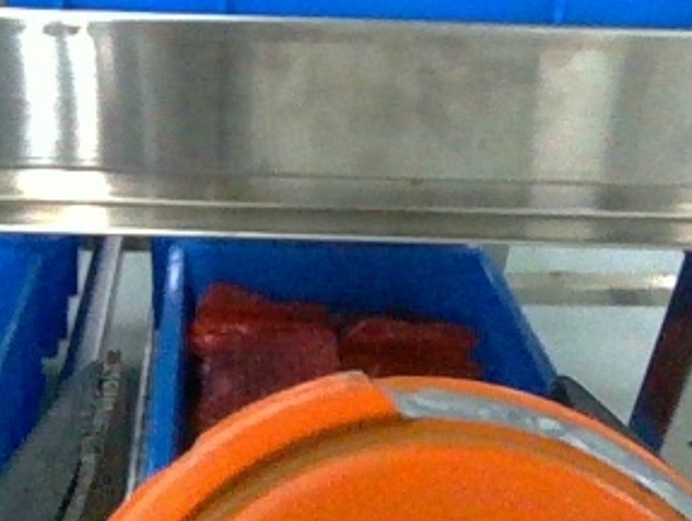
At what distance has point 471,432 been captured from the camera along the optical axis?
0.256 feet

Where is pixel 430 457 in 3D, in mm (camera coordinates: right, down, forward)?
(6, 14, 75)

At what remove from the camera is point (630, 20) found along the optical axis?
1.340ft

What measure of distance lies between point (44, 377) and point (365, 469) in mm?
1040

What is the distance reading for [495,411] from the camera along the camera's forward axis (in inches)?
3.22

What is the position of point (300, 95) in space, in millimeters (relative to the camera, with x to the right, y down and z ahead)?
(-19, -66, 385)

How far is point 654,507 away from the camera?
77 millimetres

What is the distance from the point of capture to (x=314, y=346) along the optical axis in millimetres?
1009

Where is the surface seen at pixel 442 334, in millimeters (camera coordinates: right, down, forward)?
(97, 75, 1041)

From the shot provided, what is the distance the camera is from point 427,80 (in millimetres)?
390

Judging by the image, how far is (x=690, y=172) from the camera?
16.97 inches

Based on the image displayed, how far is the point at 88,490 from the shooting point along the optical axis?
0.07 m

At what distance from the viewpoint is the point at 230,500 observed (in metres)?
0.07

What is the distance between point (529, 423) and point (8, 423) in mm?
867

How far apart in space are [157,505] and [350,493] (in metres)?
0.01
